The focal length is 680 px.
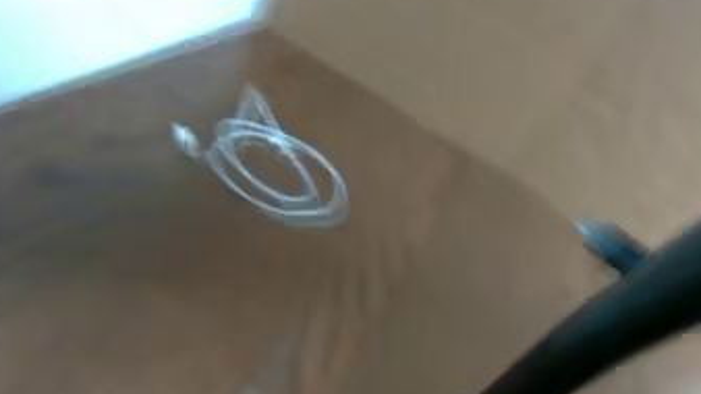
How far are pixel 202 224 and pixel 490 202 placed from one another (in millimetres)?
390

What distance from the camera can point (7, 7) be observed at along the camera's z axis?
533 millimetres

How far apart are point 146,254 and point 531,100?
1.743 ft

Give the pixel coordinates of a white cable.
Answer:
(283, 171)

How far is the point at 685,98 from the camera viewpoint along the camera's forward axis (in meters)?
0.78

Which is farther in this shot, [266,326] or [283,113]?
[283,113]

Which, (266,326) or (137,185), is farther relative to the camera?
(137,185)

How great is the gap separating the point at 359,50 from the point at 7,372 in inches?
24.35

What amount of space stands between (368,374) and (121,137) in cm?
30.4

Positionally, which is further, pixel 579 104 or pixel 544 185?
pixel 544 185

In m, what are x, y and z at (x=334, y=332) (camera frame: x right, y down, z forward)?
(-0.011, 0.107, 0.534)

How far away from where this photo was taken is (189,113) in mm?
697

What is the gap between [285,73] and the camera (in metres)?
0.86

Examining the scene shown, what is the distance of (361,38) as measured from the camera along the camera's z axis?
89.7 centimetres

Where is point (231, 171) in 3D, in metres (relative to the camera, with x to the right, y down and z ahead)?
(-0.110, -0.024, 0.648)

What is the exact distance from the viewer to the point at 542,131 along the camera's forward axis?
859mm

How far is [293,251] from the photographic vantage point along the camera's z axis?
591 mm

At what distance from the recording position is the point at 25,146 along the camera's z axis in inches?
21.99
